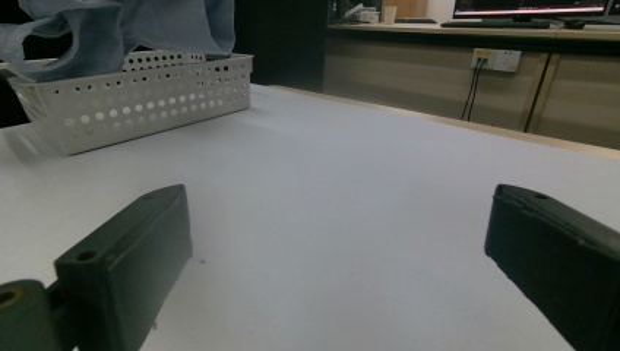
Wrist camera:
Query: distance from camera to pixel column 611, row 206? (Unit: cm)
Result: 25.8 cm.
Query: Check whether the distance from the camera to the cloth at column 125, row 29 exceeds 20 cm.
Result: Yes.
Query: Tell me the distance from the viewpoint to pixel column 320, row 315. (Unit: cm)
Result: 17.5 cm.
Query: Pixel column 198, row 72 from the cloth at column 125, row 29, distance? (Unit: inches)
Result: 3.8 in.
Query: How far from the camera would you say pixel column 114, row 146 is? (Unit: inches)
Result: 15.2 in.
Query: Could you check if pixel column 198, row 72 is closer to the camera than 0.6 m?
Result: Yes.
